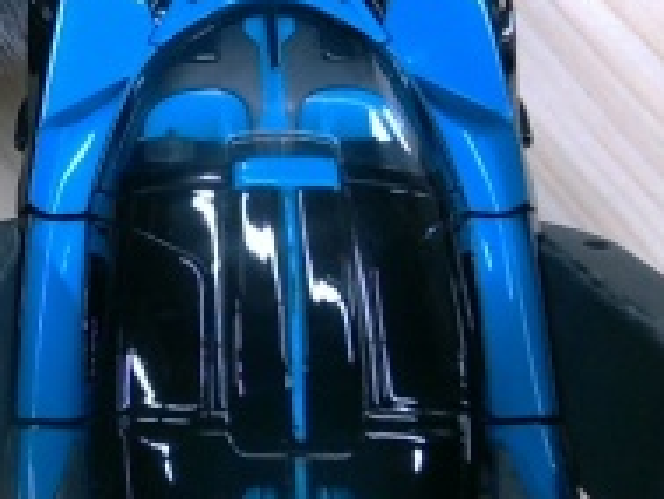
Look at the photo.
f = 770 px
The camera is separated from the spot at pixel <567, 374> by 0.087 m.
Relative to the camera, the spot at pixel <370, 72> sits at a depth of 0.088 m.
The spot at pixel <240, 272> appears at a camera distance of 0.077 m.
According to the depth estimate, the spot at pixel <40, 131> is 0.081 m from the camera.
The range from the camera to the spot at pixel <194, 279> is 0.077 m.
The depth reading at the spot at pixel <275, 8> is 0.089 m.
